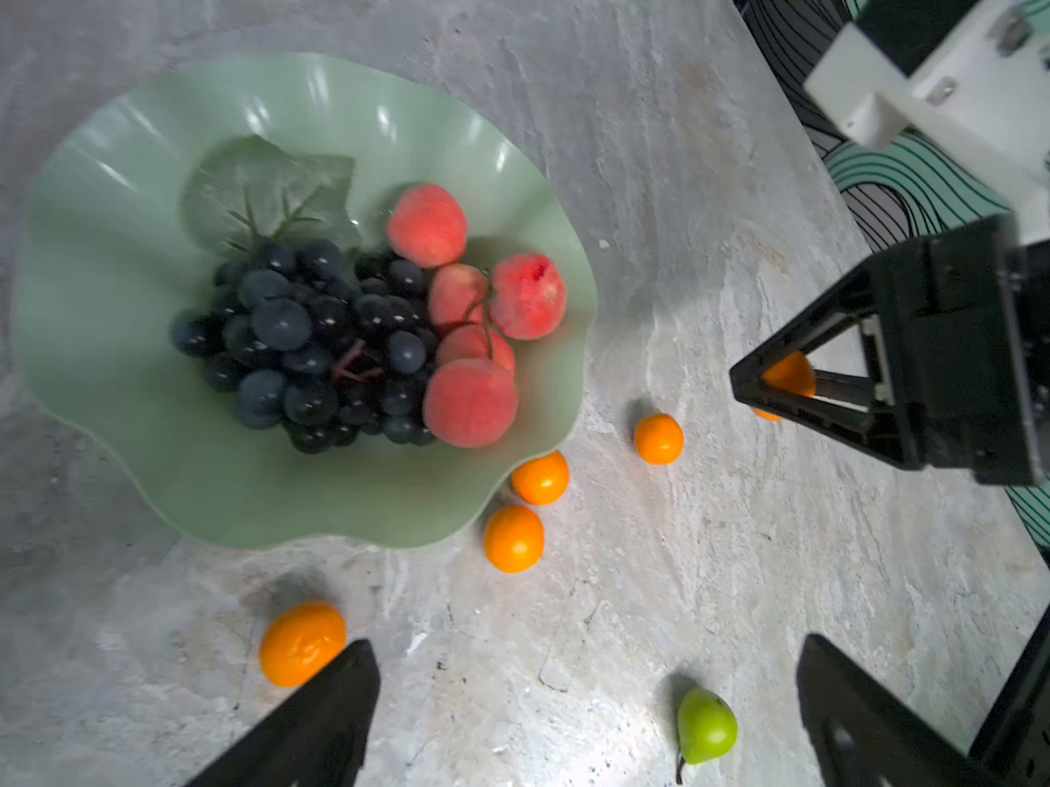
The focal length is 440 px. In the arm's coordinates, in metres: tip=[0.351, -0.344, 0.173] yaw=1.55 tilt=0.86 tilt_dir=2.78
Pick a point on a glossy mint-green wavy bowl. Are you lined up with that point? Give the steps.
Glossy mint-green wavy bowl: pixel (115, 269)
Spot straight below the gripper: (475, 605)
Gap right in the image ≈ -0.158 m
Gap up in the image ≈ 0.126 m
Image right, in the arm's axes = (cos(yaw), sin(yaw)) = (cos(1.55), sin(1.55)) = (0.021, 1.000)
Image up, in the arm's axes = (-sin(yaw), cos(yaw)) = (-1.000, 0.021)
Move = gap right × image right + gap up × image up = -0.158 × (0.021, 1.000) + 0.126 × (-1.000, 0.021) = (-0.129, -0.155) m
Target = tip + move = (0.351, -0.344) + (-0.129, -0.155) = (0.222, -0.499) m
Length of the move = √((-0.129)² + (-0.155)²) = 0.202 m
Lined up (within 0.02 m)? 0.202 ≥ 0.02, so no
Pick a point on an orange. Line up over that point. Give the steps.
Orange: pixel (304, 641)
Spot straight below the gripper: (475, 605)
Gap right in the image ≈ -0.073 m
Gap up in the image ≈ -0.009 m
Image right, in the arm's axes = (cos(yaw), sin(yaw)) = (cos(1.55), sin(1.55)) = (0.021, 1.000)
Image up, in the arm's axes = (-sin(yaw), cos(yaw)) = (-1.000, 0.021)
Move = gap right × image right + gap up × image up = -0.073 × (0.021, 1.000) + (-0.009) × (-1.000, 0.021) = (0.007, -0.073) m
Target = tip + move = (0.351, -0.344) + (0.007, -0.073) = (0.358, -0.417) m
Length of the move = √(0.007² + (-0.073)²) = 0.073 m
Lined up before moving (within 0.02 m)? 0.073 ≥ 0.02, so no
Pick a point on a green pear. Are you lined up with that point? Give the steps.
Green pear: pixel (706, 717)
Spot straight below the gripper: (475, 605)
Gap right in the image ≈ 0.127 m
Gap up in the image ≈ -0.055 m
Image right, in the arm's axes = (cos(yaw), sin(yaw)) = (cos(1.55), sin(1.55)) = (0.021, 1.000)
Image up, in the arm's axes = (-sin(yaw), cos(yaw)) = (-1.000, 0.021)
Move = gap right × image right + gap up × image up = 0.127 × (0.021, 1.000) + (-0.055) × (-1.000, 0.021) = (0.058, 0.126) m
Target = tip + move = (0.351, -0.344) + (0.058, 0.126) = (0.409, -0.218) m
Length of the move = √(0.058² + 0.126²) = 0.139 m
Lined up (within 0.02 m)? 0.139 ≥ 0.02, so no
